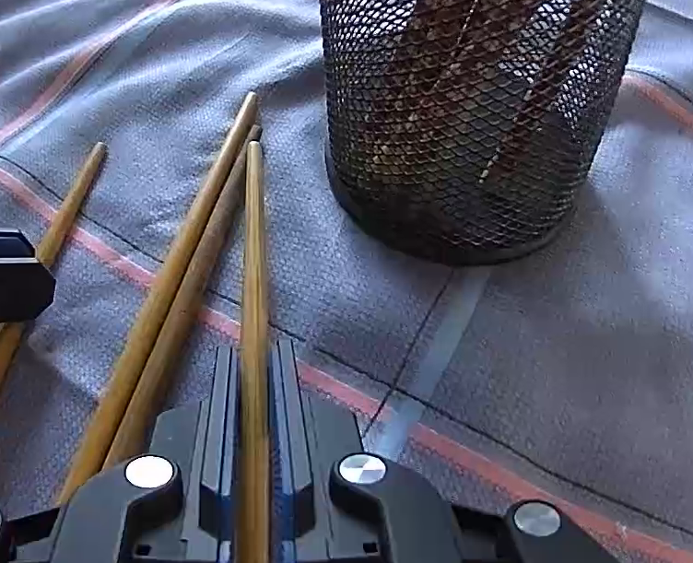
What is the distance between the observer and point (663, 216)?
0.523 feet

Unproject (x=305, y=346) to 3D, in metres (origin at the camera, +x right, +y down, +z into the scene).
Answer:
(-0.010, 0.016, 0.139)

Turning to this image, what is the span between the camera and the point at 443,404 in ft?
0.427

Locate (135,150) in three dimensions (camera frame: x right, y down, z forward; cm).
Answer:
(-6.9, -4.3, 17.5)

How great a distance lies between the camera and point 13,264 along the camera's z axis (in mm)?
126

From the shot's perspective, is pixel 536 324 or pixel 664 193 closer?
pixel 536 324

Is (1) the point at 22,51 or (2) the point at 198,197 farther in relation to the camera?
(1) the point at 22,51

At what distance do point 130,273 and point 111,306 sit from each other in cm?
1.1

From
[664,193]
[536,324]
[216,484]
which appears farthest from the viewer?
[664,193]

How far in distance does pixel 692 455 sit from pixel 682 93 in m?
0.137

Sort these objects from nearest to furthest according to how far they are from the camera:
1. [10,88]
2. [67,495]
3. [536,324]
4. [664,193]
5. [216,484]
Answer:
[216,484] → [67,495] → [536,324] → [664,193] → [10,88]

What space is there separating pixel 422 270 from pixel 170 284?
0.220ft

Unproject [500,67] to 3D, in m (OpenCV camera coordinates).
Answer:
(0.031, -0.040, 0.101)

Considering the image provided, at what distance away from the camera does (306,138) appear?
0.176 metres

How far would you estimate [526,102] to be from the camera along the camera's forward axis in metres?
0.108

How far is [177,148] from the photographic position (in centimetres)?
17.5

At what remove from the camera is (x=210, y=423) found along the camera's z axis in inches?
3.71

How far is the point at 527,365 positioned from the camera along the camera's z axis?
135 millimetres

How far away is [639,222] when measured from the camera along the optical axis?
0.158 meters

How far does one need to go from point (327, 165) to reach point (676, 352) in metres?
0.116

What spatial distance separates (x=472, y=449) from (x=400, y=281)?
0.155 ft

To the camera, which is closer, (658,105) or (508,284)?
(508,284)

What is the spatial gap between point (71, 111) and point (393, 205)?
0.128 metres
